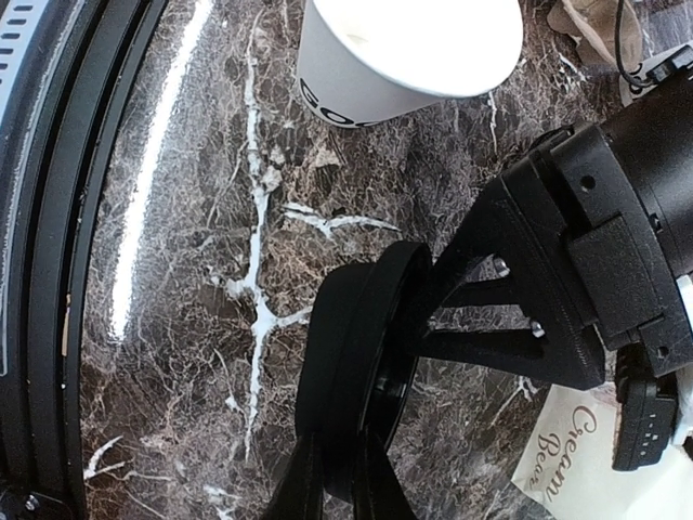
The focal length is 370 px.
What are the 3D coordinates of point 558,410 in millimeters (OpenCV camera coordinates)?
(195, 131, 268)

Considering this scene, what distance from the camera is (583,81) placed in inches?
10.26

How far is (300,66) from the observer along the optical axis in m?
0.169

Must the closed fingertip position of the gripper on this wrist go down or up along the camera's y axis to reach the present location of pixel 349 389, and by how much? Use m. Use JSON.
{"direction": "up", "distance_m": 0.023}

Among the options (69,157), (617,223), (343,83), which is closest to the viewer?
(617,223)

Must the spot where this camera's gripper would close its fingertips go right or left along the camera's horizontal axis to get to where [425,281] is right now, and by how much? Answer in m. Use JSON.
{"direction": "right", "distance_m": 0.030}

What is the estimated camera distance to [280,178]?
0.209 m

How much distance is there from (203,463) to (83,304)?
0.130m

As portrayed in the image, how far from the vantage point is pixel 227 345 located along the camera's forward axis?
0.696 feet

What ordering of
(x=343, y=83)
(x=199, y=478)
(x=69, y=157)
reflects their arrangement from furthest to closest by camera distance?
1. (x=199, y=478)
2. (x=69, y=157)
3. (x=343, y=83)

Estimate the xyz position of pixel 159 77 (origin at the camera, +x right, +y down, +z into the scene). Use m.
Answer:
(-0.104, -0.108, 0.184)

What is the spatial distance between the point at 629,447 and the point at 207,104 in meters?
0.269

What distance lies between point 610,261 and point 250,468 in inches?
9.60

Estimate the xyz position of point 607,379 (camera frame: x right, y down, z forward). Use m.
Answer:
(0.290, 0.127, 0.309)

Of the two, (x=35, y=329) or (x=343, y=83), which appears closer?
(x=343, y=83)

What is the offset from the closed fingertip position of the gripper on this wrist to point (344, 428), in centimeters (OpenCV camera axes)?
(0.2, -1.4, -1.6)

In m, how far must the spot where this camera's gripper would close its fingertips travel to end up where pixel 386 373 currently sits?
0.050

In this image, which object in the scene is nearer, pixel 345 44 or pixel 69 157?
pixel 345 44

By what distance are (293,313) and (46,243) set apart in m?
0.162

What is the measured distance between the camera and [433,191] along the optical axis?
23.3 cm

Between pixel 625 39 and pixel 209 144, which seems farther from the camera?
pixel 625 39

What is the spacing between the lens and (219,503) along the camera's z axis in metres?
0.222

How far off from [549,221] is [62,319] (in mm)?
249

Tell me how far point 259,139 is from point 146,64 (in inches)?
3.39

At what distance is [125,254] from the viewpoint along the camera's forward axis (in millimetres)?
191

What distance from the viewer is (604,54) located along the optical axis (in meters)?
0.211

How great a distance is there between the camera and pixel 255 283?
0.697ft
